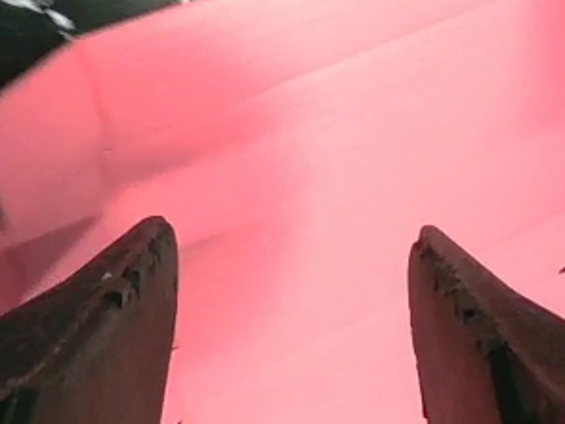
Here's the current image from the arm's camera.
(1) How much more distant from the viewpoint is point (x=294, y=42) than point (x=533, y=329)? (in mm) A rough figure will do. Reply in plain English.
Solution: Point (x=294, y=42) is farther by 72 mm.
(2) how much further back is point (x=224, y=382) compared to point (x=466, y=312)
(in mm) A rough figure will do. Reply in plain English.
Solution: 110 mm, approximately.
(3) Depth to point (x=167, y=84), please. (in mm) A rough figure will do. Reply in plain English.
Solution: Around 156 mm.
